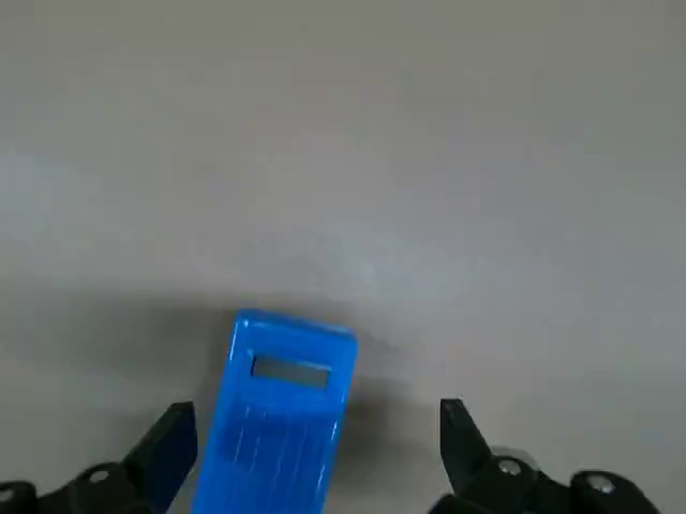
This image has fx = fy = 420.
Q: which way to nudge the arm for the eraser at (277, 423), left or right
A: left
